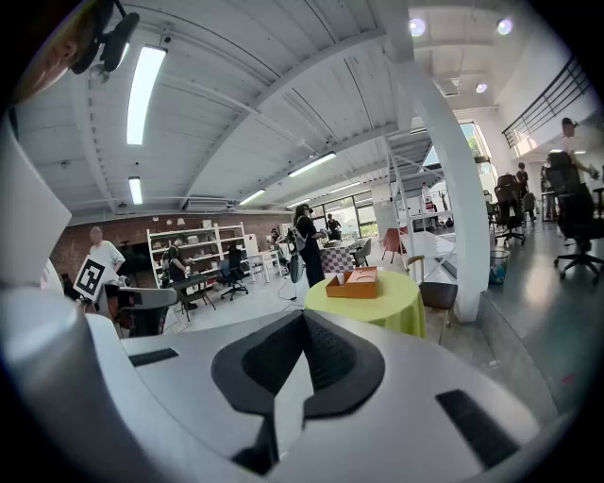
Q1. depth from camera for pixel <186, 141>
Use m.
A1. 1.733m from the camera.

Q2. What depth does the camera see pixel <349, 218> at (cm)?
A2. Close to 508.6cm.

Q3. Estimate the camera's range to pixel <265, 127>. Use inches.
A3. 80.5in from the camera.

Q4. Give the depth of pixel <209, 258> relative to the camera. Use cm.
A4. Its depth is about 439.6cm.

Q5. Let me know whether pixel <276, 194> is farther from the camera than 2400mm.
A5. yes

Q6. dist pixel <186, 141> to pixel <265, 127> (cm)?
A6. It's about 139.5cm.

